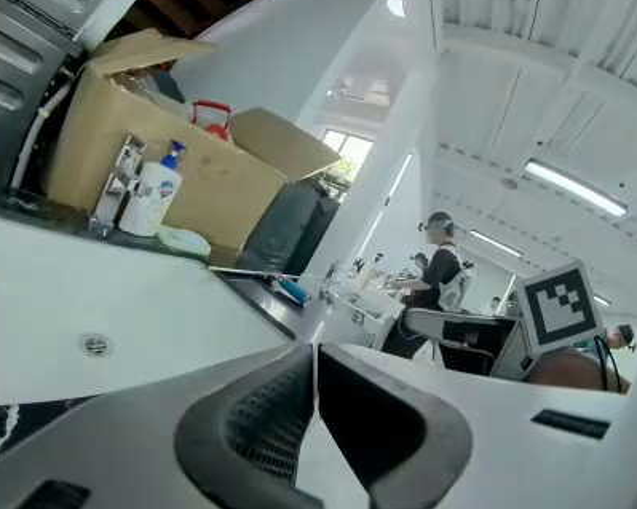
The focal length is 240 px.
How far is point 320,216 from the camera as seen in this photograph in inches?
77.42

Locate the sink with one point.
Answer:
(74, 326)

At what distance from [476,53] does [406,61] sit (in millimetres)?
663

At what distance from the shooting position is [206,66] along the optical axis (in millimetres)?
1416

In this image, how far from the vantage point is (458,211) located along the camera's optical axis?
438.4cm

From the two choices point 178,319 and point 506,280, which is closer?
point 178,319

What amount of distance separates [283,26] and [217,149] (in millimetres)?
1381

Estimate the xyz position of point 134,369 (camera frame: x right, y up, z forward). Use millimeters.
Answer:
(-175, -115, 191)

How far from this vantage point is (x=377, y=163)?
173.6cm

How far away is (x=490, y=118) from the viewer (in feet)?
6.723

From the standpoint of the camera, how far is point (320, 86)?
994 mm

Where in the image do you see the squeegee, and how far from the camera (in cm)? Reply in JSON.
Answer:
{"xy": [294, 292], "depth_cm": 61.0}

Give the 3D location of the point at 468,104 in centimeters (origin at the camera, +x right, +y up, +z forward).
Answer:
(161.7, 156.2, 204.9)

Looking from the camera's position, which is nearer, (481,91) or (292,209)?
(292,209)

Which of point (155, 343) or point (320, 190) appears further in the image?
point (320, 190)

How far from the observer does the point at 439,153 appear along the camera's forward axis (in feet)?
10.249

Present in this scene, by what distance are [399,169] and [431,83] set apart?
32.28 inches

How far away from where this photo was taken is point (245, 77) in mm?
1195

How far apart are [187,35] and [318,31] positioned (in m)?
1.169
